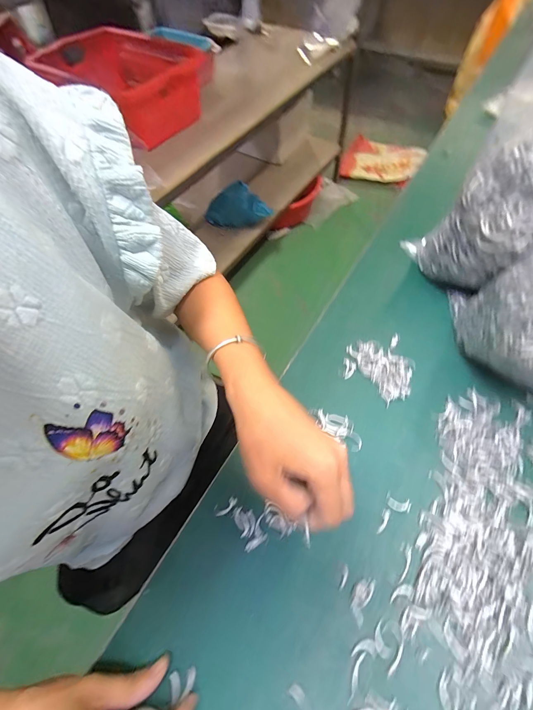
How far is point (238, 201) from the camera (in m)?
1.09
